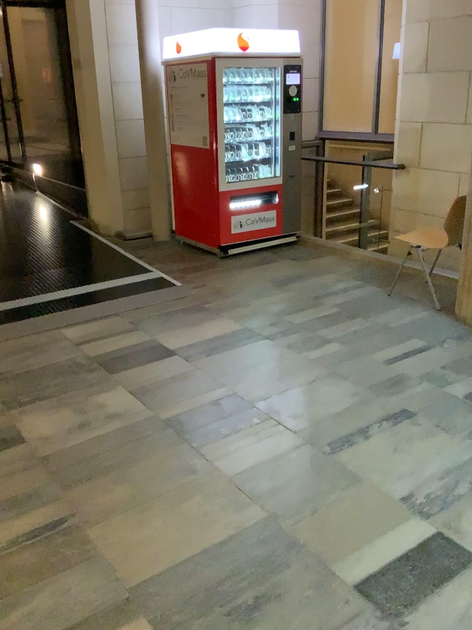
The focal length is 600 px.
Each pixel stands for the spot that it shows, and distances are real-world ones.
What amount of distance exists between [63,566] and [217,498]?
636 mm

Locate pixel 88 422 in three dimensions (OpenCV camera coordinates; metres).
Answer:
(-0.74, 0.54, 3.01)

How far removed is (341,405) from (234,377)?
0.66 metres

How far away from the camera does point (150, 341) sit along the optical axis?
3956 mm

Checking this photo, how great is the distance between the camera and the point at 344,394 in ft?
10.5

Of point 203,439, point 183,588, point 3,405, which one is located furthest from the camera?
point 3,405

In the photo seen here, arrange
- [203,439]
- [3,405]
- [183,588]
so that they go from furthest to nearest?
[3,405] > [203,439] > [183,588]

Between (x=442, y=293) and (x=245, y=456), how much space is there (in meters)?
2.54

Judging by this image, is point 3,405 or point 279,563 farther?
point 3,405

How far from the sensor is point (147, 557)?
2.14 meters

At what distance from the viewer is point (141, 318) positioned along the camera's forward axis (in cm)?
433

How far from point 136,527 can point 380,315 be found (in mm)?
2531

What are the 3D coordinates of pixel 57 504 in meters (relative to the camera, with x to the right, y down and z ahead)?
(-0.72, 0.76, 2.42)

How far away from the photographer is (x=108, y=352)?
3.81 meters

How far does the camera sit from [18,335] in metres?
4.08

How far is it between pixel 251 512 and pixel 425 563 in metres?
0.65

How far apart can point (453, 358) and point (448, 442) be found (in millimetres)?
956

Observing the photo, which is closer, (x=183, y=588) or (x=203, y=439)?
(x=183, y=588)

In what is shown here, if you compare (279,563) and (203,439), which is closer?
(279,563)

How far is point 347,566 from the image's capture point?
2080 mm

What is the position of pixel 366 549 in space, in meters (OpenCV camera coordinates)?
(0.46, 0.83, 2.15)

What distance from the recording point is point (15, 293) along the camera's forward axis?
4.76m

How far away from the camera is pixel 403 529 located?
7.36 feet
